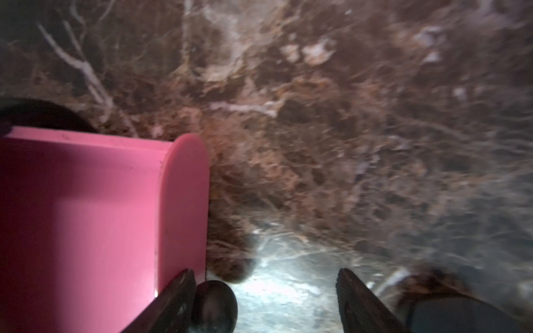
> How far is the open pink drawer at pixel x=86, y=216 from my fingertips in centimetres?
12.3
